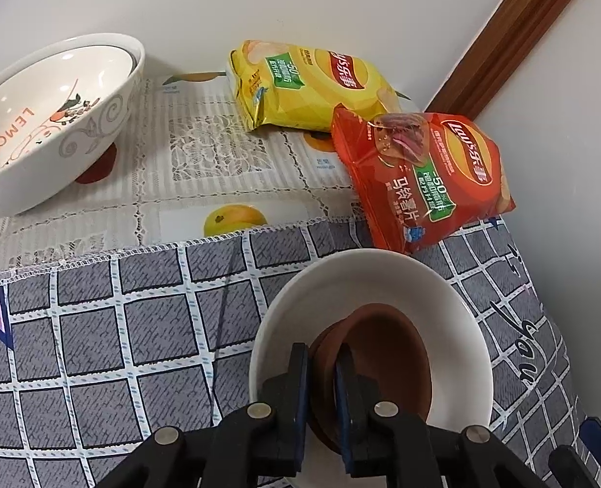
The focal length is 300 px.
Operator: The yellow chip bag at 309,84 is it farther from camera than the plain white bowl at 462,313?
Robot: Yes.
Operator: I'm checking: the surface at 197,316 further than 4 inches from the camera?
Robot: Yes.
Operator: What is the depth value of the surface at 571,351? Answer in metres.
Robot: About 0.298 metres from the camera.
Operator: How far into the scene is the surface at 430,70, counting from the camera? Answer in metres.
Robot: Looks like 0.384 metres.
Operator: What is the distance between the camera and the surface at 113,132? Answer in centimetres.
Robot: It's roughly 16.0 centimetres from the lens.
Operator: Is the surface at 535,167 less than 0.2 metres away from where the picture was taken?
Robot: No.
